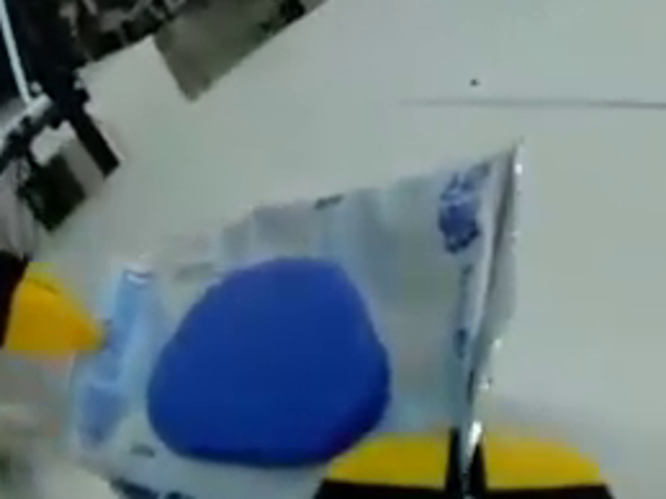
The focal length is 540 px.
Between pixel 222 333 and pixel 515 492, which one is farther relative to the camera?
pixel 222 333

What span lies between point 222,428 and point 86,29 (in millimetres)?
5812

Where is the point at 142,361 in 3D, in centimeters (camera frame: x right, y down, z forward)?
(-8.6, 5.0, 22.5)

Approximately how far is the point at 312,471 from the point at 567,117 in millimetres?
282

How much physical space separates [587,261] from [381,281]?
0.130 metres

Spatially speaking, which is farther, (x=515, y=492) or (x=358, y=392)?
(x=358, y=392)

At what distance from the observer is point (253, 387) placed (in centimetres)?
17.0

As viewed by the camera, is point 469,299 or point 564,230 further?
point 564,230

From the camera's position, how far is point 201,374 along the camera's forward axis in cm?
19.2

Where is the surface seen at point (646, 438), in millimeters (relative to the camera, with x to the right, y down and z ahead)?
(108, 72, 162)

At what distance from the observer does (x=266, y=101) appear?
2.042 ft

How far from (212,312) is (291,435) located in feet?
0.237

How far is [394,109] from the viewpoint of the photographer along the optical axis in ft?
1.458

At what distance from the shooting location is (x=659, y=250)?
215mm

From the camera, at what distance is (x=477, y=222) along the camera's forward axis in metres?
0.135

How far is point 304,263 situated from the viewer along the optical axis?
7.34 inches

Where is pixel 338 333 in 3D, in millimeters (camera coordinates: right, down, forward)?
(1, 25, 158)

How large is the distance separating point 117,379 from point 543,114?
0.305 m

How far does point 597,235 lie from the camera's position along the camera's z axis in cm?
24.2

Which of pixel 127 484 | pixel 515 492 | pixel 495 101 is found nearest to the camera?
pixel 515 492

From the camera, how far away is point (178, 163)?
60.8 centimetres

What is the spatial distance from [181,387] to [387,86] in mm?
373

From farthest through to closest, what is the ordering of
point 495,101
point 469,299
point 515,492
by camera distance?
point 495,101 > point 469,299 > point 515,492
